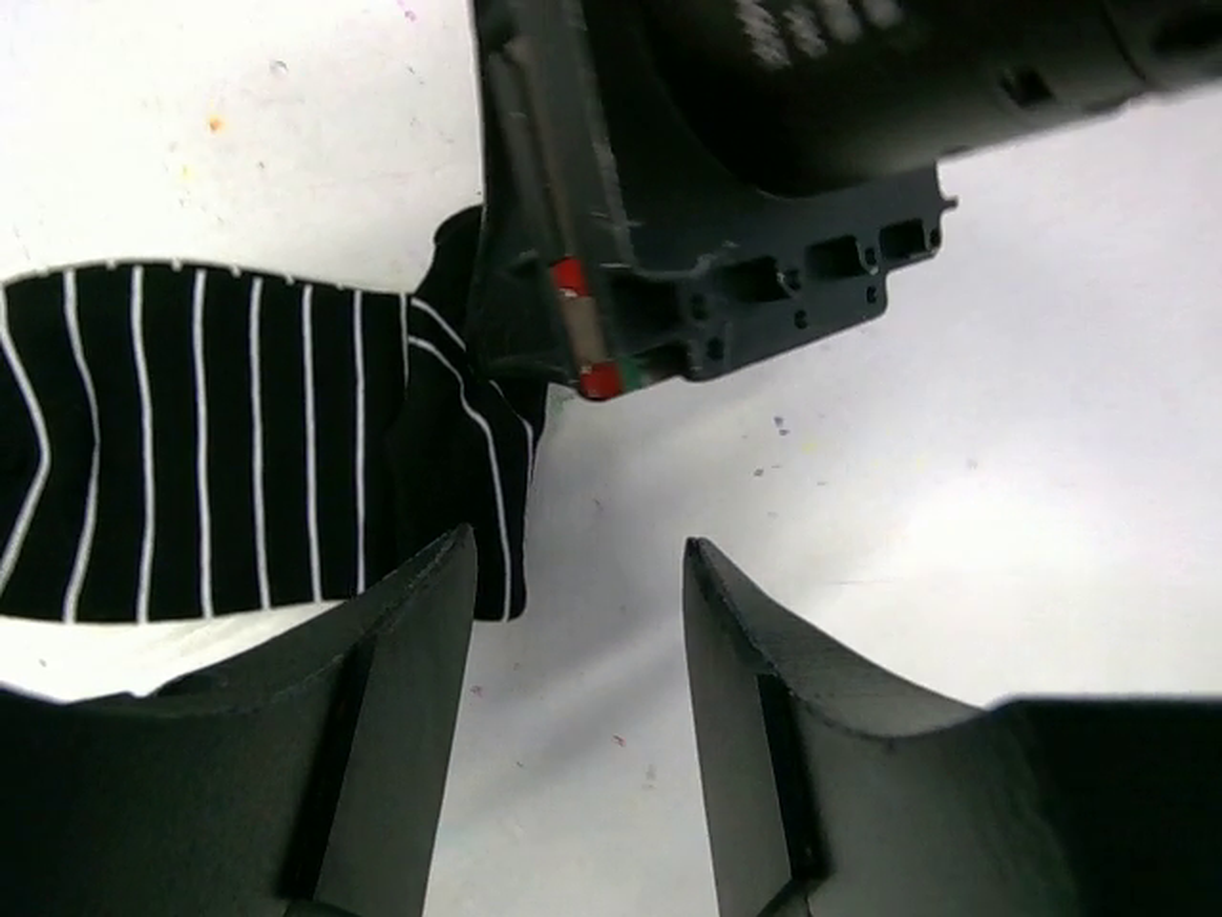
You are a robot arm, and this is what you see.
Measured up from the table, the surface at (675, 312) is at 11 cm.
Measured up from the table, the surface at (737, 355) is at 10 cm.
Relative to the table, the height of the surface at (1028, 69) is 15 cm.
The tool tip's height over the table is 5 cm.
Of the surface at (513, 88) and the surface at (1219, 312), the surface at (513, 88) is higher.
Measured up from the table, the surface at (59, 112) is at 0 cm.
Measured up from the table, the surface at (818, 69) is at 13 cm.
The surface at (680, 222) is 11 cm above the table.
